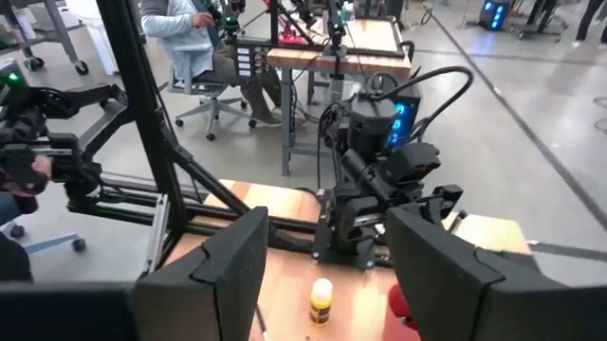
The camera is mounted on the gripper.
Q1. Estimate how far from the lens pixel column 438, row 33 is. Reply in plain English.
A1. Pixel column 438, row 33 lies at roughly 524 cm from the camera.

Q2. I'm checking: the small yellow white-capped bottle at column 322, row 302 further than 20 cm from the camera? Reply YES or NO.
A2. YES

Q3. Which lies at the greater depth: pixel column 263, row 123 or pixel column 294, row 71? Reply in plain English.
A3. For pixel column 263, row 123 versus pixel column 294, row 71, the deeper object is pixel column 263, row 123.

